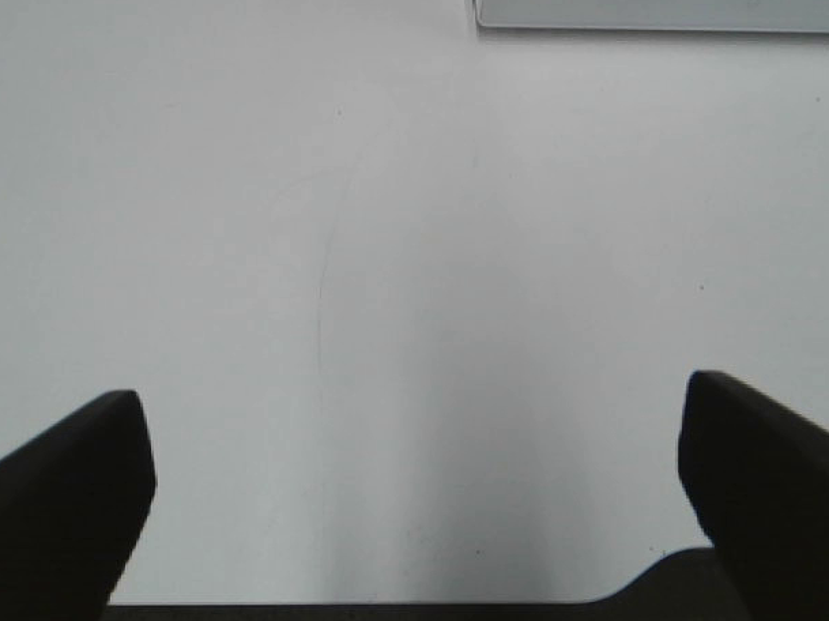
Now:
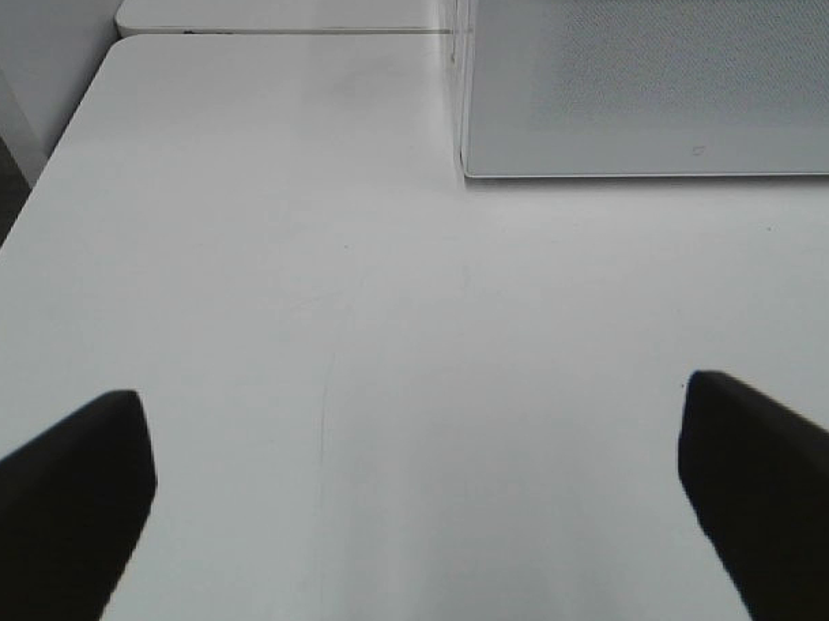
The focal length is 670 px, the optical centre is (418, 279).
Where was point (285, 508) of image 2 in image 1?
[286, 412]
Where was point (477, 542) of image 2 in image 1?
[482, 449]
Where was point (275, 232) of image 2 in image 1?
[260, 92]
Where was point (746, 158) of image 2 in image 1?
[807, 11]
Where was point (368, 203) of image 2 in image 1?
[365, 56]
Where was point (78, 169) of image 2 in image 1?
[23, 4]
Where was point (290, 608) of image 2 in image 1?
[296, 512]
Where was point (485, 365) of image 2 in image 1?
[495, 259]
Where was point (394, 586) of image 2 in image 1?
[399, 492]
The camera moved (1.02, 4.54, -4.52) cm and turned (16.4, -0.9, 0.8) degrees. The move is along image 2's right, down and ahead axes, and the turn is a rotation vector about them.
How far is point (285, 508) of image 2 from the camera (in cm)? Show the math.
Same point in image 1: (286, 412)
Lens distortion: small
Without the rotation = (286, 412) rotated by (-16.4, 0.9, -0.8) degrees = (287, 631)
Shift in y = 631 - 508 = 123 px
Pixels from centre = 631 - 279 = 352 px
Depth = (focal length * move down - pixels from centre * move ahead) / shift = (670 * 4.54 - 352 * (-4.52)) / 123 = (3041.8 - (-1591.04)) / 123 = 4632.84 / 123 = 37.7 cm
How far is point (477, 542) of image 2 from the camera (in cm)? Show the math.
Same point in image 1: (482, 449)
Lens distortion: small
Without the rotation = (482, 449) rotated by (-16.4, 0.9, -0.8) degrees = (506, 675)
Shift in y = 675 - 542 = 133 px
Pixels from centre = 675 - 279 = 396 px
Depth = (focal length * move down - pixels from centre * move ahead) / shift = (670 * 4.54 - 396 * (-4.52)) / 133 = (3041.8 - (-1789.92)) / 133 = 4831.72 / 133 = 36.3 cm
